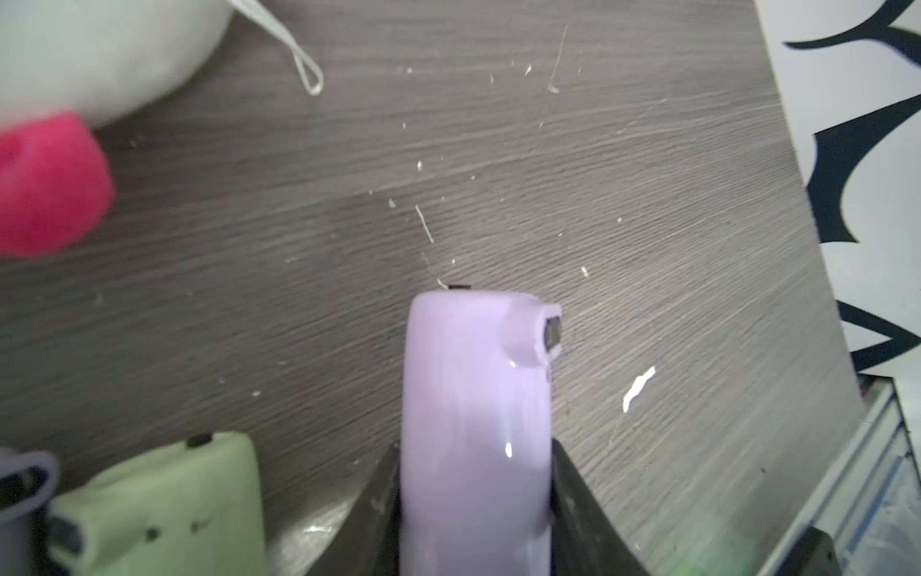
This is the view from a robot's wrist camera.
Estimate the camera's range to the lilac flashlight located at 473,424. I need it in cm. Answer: 6.7 cm
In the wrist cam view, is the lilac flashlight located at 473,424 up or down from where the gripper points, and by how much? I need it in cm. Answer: 3.2 cm up
